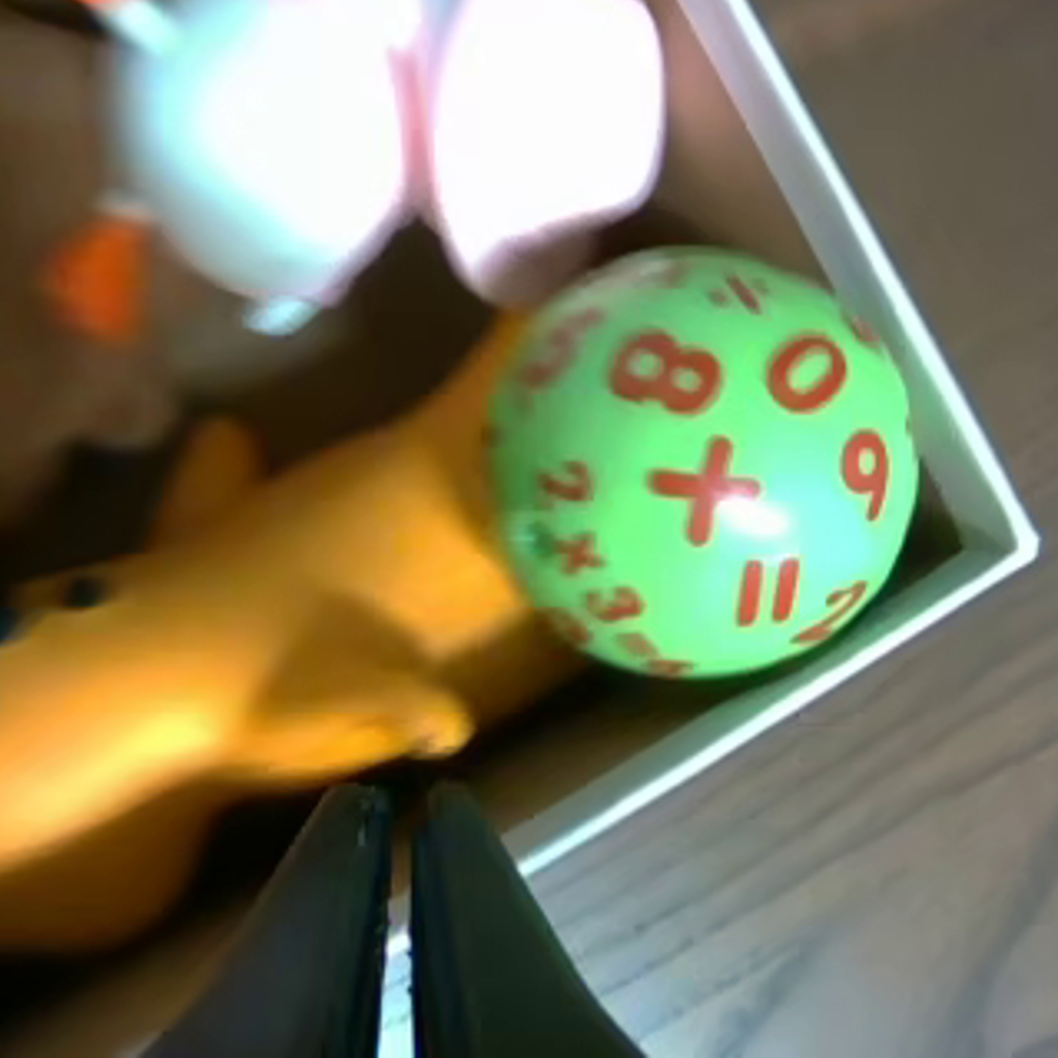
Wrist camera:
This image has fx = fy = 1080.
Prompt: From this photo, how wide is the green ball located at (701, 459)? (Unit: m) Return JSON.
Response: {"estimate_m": 0.059}

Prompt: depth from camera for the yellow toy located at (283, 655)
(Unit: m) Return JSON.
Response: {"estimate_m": 0.167}

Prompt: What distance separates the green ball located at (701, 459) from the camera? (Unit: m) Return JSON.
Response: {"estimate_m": 0.138}

